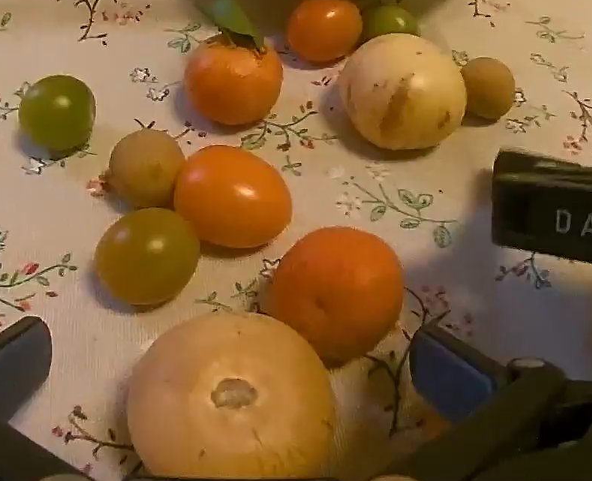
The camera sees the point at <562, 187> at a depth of 13.5cm.
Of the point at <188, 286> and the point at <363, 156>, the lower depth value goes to the point at <188, 286>.
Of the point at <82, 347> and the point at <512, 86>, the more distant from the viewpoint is the point at <512, 86>.
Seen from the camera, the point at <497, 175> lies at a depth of 14.8cm.
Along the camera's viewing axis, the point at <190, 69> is 20.2cm out.
